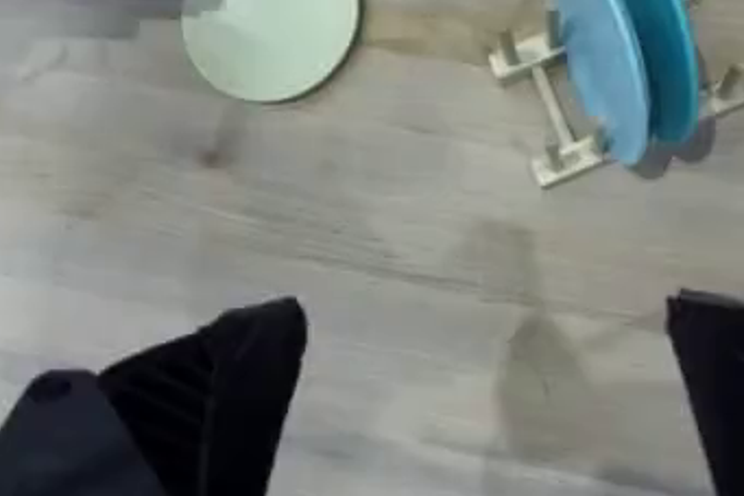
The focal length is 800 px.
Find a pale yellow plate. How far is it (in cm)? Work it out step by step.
Location: (269, 22)
Endpoints: (186, 13), (358, 13)
Apparent span = 358 − 186 = 172 px
True span ≈ 11.3 cm
Depth = focal length × true span ÷ apparent span = 800 × 11.3 ÷ 172 = 52.6 cm
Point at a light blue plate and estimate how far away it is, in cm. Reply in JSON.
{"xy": [598, 38], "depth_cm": 38.8}
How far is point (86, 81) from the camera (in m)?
0.52
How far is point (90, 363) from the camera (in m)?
0.50
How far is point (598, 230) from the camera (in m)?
0.46
